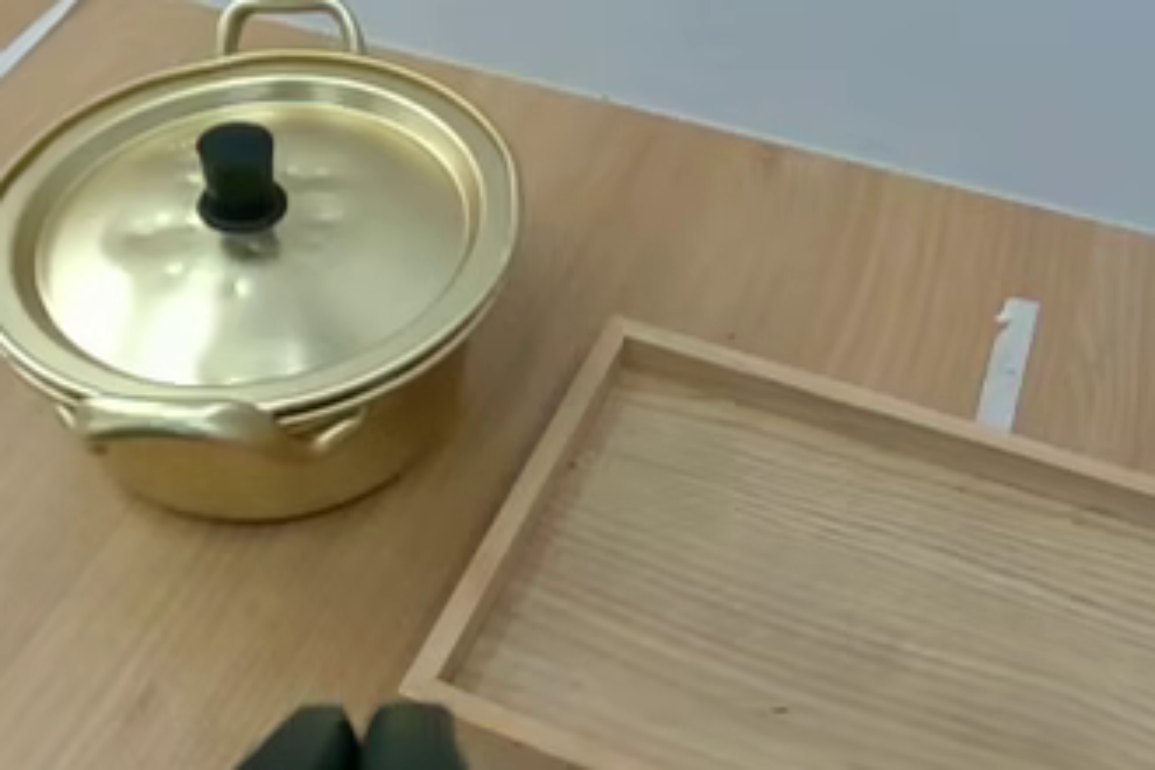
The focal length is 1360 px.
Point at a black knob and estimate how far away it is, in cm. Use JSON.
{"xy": [243, 201], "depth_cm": 40.6}
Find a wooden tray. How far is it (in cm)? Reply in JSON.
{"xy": [1090, 726], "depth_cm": 37.2}
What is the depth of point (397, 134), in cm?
45.3
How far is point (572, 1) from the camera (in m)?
0.560
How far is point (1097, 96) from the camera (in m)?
0.497
